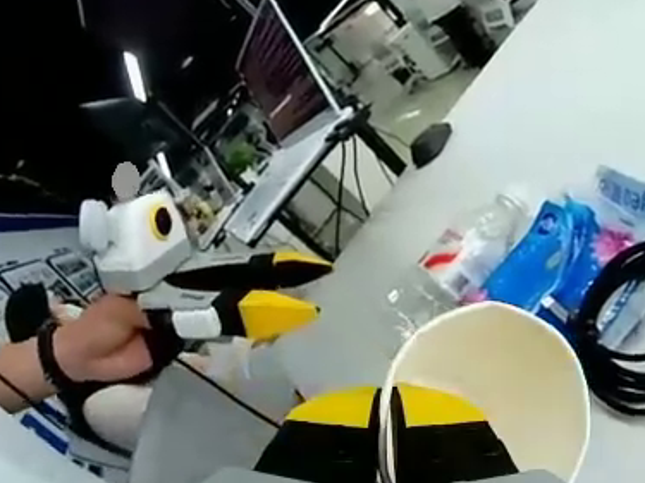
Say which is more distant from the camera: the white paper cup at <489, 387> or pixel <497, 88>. pixel <497, 88>
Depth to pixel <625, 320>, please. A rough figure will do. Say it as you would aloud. sixteen centimetres
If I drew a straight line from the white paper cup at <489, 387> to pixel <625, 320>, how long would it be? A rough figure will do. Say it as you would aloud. twelve centimetres
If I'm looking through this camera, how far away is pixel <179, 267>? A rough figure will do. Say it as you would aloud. twenty-nine centimetres
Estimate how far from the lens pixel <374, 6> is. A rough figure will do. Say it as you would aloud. four hundred twenty-four centimetres
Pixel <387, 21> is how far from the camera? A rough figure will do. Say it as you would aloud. four hundred twenty centimetres
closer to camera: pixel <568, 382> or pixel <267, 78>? pixel <568, 382>
